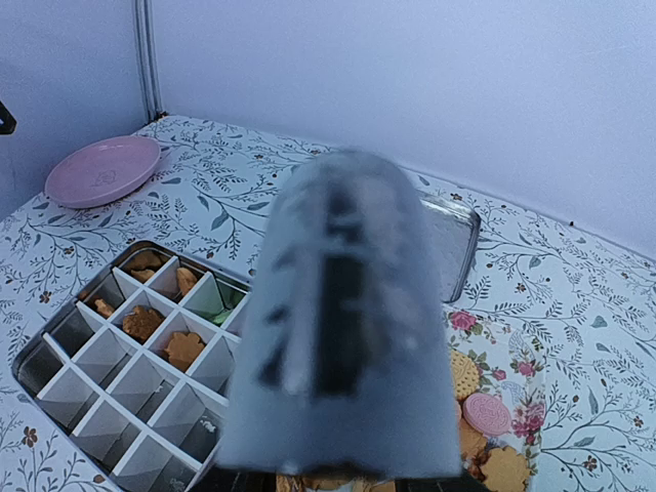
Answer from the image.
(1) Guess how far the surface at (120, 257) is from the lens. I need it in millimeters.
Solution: 282 mm
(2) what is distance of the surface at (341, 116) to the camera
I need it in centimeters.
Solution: 56.2 cm
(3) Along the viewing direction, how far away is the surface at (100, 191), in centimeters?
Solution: 43.9 cm
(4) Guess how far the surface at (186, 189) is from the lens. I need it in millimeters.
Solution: 463 mm
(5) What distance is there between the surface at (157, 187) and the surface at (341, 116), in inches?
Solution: 12.5 in
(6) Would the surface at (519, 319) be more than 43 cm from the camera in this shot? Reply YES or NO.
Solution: NO
